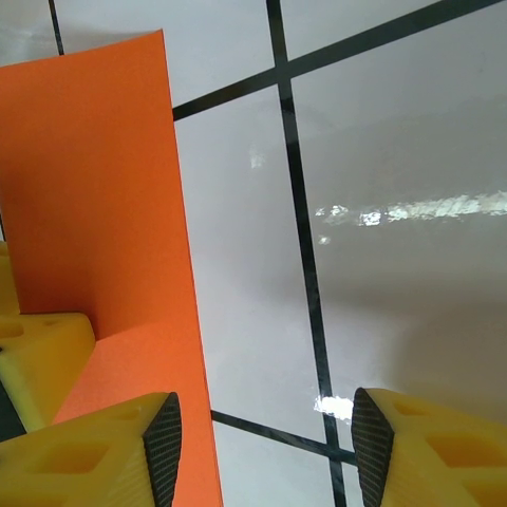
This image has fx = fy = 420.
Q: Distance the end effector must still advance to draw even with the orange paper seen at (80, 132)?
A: 0.083 meters
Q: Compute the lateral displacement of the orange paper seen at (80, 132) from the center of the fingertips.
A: left 0.065 meters
